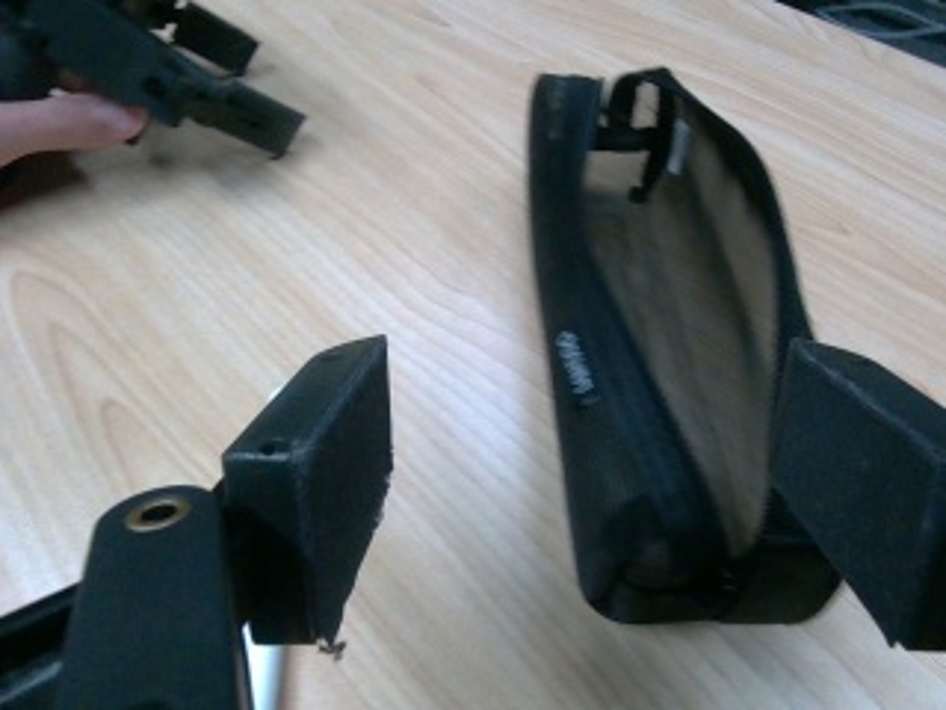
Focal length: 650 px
- width of the black pouch near (x=675, y=318) (centimeters): 6.6
